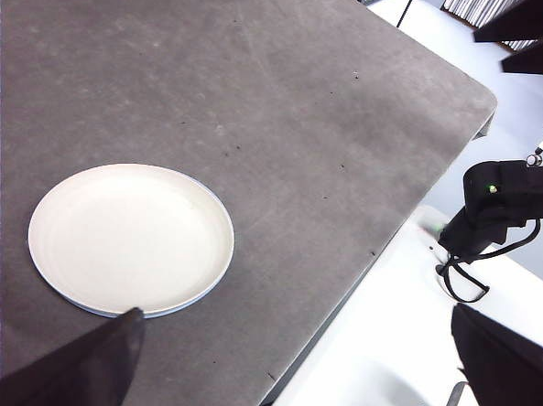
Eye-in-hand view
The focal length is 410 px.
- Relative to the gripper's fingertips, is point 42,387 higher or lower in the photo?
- lower
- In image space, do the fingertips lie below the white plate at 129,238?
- yes
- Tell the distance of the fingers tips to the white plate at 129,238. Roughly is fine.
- 40 centimetres
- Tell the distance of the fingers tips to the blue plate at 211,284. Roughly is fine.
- 35 centimetres
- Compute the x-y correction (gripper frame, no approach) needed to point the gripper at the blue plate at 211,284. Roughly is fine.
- left: 10 centimetres; down: 16 centimetres
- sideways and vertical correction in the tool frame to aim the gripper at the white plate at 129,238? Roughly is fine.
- left: 19 centimetres; down: 12 centimetres
